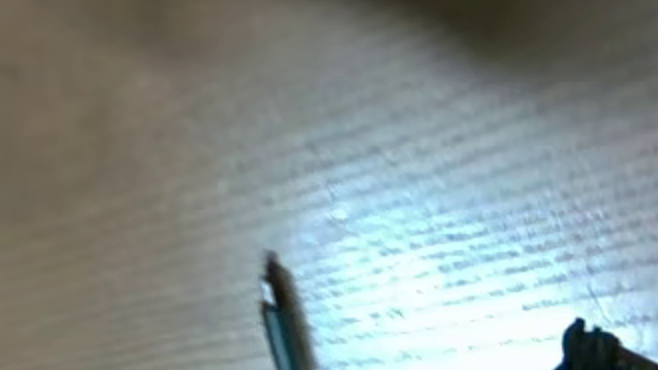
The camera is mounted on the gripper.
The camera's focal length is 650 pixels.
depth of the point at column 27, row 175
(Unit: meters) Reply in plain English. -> In camera coordinates, the point at column 27, row 175 has a depth of 0.173 metres.
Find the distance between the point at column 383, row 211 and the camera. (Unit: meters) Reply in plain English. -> Looking through the camera, the point at column 383, row 211 is about 0.163 metres away.
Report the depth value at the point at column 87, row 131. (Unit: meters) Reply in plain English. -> The photo places the point at column 87, row 131 at a depth of 0.167 metres.
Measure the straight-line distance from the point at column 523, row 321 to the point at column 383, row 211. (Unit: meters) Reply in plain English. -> The distance separating the point at column 523, row 321 and the point at column 383, row 211 is roughly 0.042 metres.
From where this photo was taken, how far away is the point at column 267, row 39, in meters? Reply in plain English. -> The photo places the point at column 267, row 39 at a depth of 0.154 metres.
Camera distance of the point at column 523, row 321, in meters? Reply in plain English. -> Relative to the camera, the point at column 523, row 321 sits at a depth of 0.166 metres.
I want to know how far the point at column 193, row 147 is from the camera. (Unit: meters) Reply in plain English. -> The range from the camera to the point at column 193, row 147 is 0.164 metres.
